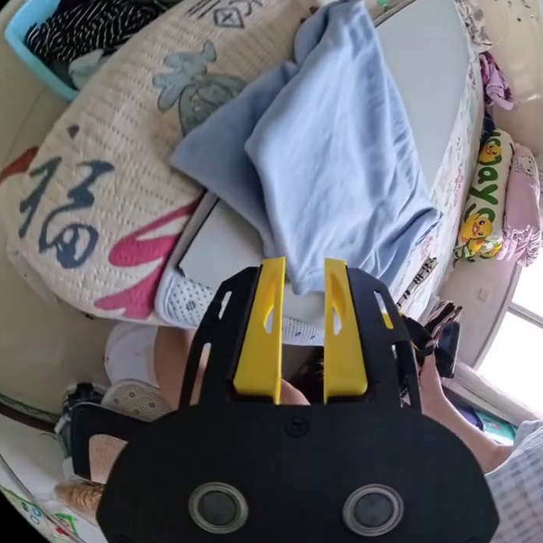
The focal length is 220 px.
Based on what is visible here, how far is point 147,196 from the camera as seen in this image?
0.14m

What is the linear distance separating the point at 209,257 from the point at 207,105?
126 mm

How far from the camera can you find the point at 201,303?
0.659ft

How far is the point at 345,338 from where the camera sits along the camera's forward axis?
75mm

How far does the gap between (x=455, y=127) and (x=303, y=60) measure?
728mm

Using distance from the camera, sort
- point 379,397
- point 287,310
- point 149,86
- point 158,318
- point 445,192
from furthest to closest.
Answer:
1. point 445,192
2. point 287,310
3. point 158,318
4. point 149,86
5. point 379,397

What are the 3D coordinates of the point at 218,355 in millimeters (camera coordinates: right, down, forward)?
(-19, 30, 74)

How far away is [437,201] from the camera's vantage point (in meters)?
0.54

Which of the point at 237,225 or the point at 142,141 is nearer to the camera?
the point at 142,141

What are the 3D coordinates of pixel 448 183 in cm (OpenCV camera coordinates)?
(61.7, -30.7, 55.6)

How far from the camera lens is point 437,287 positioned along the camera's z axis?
1145 mm

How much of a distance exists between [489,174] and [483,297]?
2.950 feet

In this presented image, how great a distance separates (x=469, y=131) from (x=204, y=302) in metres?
1.27

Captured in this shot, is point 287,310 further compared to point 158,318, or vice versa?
point 287,310

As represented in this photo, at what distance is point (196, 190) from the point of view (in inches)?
6.60

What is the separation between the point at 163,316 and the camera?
0.617ft

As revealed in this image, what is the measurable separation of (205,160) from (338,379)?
0.525ft

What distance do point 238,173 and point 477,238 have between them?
4.713ft

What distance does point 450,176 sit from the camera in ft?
1.80

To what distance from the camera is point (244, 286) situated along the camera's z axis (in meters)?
0.10

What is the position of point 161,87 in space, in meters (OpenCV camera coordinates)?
(-0.089, -0.133, 0.116)

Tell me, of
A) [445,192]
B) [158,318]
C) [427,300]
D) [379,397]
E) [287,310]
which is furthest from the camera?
[427,300]

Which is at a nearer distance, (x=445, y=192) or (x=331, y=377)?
(x=331, y=377)
